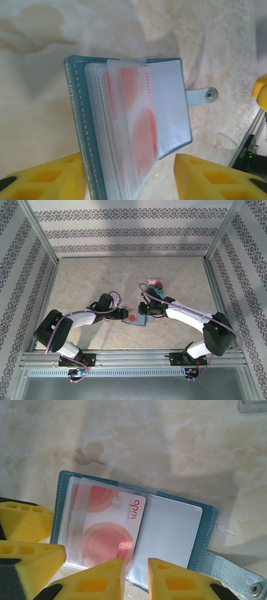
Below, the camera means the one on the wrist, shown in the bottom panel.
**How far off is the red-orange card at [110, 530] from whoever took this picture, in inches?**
6.7 inches

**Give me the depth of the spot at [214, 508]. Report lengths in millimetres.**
152 millimetres

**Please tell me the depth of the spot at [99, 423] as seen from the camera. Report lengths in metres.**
0.194 metres

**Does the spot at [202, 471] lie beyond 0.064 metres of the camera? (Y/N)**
Y

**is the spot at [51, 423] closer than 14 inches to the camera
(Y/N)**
Y

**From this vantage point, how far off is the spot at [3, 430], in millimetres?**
257 millimetres

